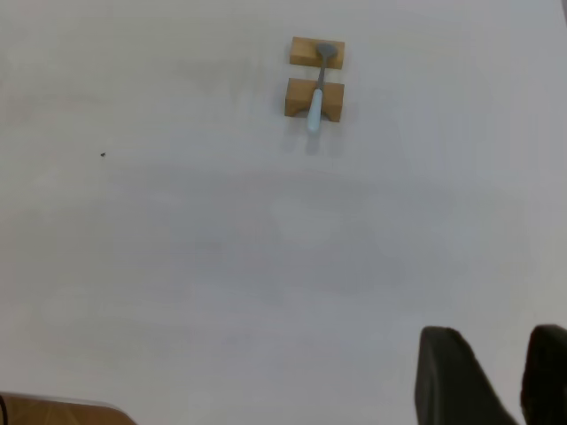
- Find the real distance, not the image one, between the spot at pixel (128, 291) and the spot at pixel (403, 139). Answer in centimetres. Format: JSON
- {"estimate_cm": 32.0}
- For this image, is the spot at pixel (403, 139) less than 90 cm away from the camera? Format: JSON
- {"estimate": true}
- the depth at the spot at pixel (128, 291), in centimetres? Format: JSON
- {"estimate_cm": 48.5}
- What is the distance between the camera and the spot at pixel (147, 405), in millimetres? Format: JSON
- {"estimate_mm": 440}
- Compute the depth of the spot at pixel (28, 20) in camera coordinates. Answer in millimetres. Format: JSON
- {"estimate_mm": 639}
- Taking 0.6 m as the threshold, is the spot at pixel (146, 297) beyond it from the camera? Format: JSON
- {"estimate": false}
